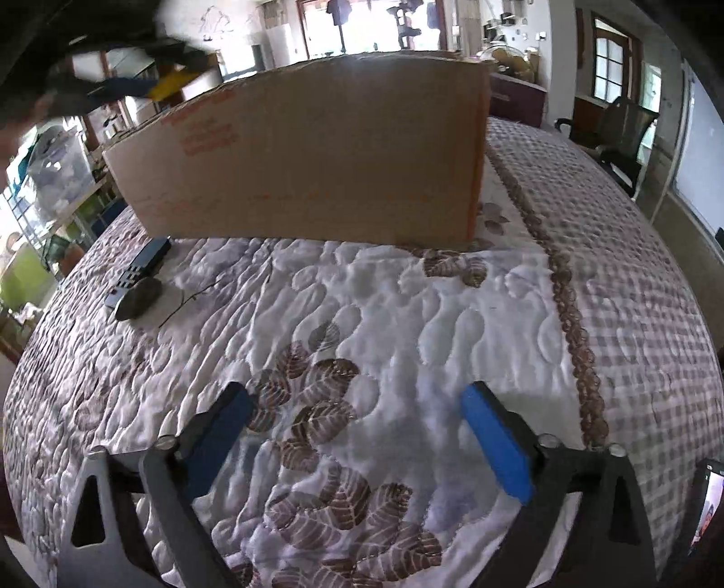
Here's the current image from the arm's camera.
### Which is nearest the camera out of the point at (392, 281) and the point at (372, 114)?
(A) the point at (372, 114)
(B) the point at (392, 281)
(A) the point at (372, 114)

### Of the point at (490, 397) and the point at (150, 196), which one is farther from the camera?
(A) the point at (490, 397)
(B) the point at (150, 196)
(B) the point at (150, 196)

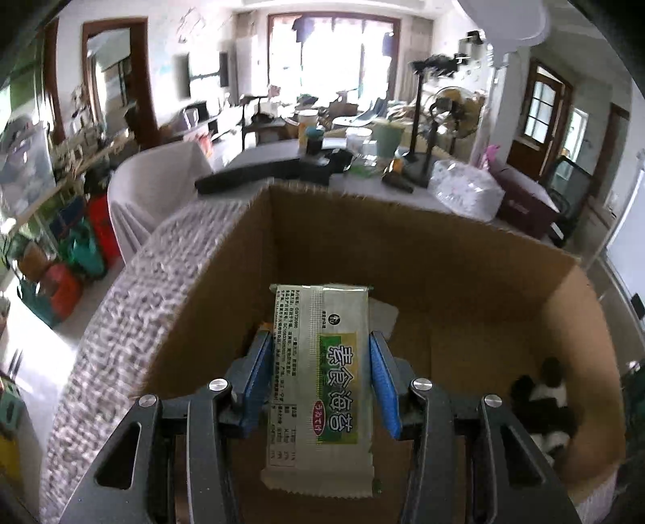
### Which is nearest the camera out of the point at (273, 157) and the point at (182, 136)?
(A) the point at (273, 157)
(B) the point at (182, 136)
(A) the point at (273, 157)

### Of the point at (443, 198) and the point at (131, 201), which one is farther from the camera?
(A) the point at (443, 198)
(B) the point at (131, 201)
(B) the point at (131, 201)

